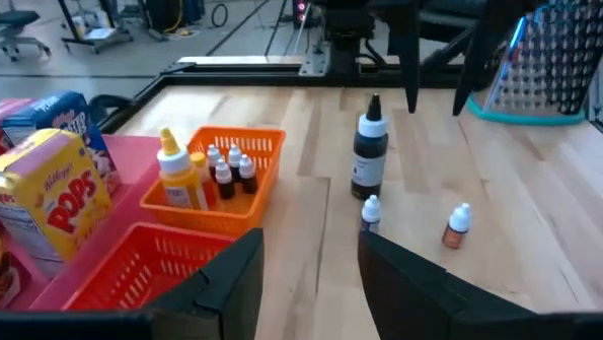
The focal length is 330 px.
left/right shift for the tall dark bottle @ (372, 137): 7.9cm right
L/R of the yellow bottle @ (178, 173) w.r.t. gripper: left
forward distance from fingertips along the tool axis to the orange basket @ (236, 216): 16.3cm
the tall dark bottle @ (372, 137) approach depth from the jaw tips: 22.8cm
